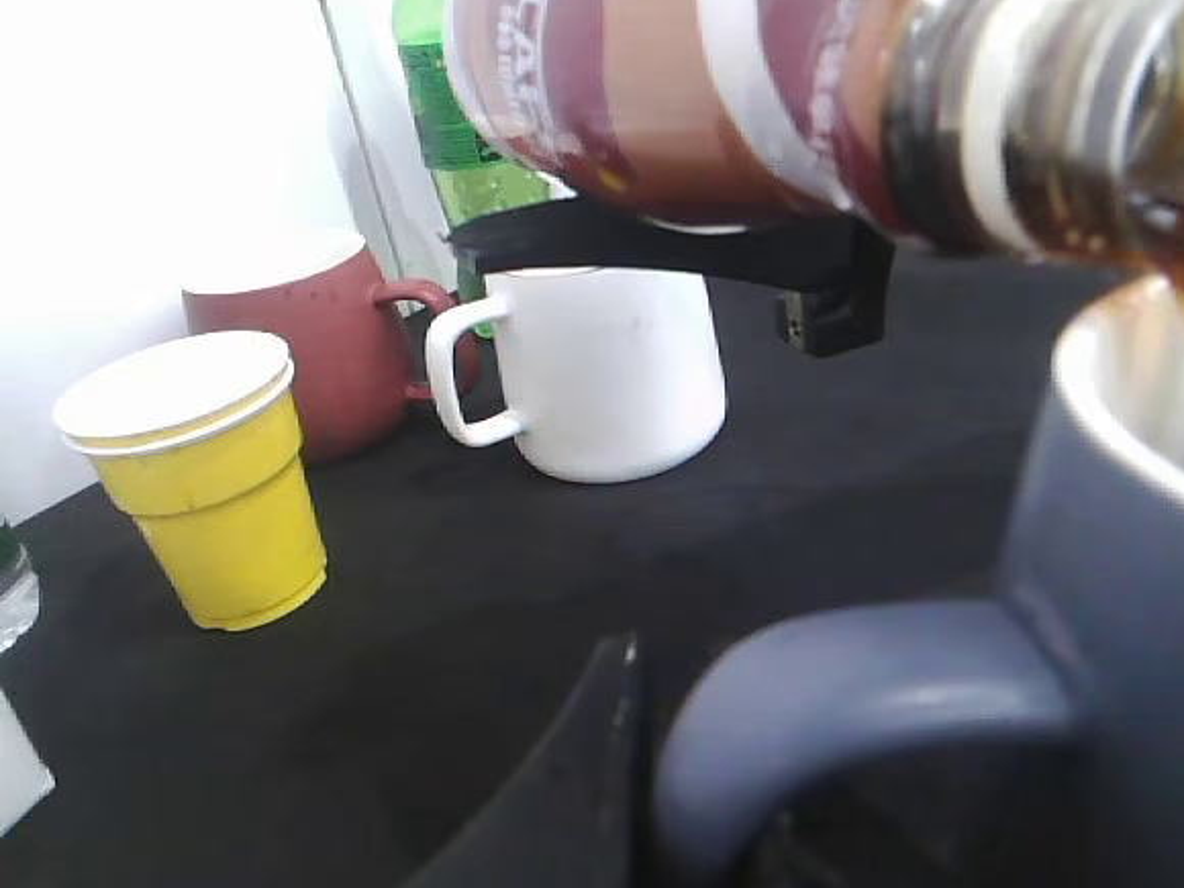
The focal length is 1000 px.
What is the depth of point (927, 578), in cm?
30.0
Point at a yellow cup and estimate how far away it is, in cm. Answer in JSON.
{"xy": [215, 470], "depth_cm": 30.8}
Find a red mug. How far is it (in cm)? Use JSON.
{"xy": [307, 327], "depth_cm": 41.0}
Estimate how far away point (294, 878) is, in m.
0.242
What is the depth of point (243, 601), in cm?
33.0
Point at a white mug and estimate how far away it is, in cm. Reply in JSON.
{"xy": [603, 368], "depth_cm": 35.4}
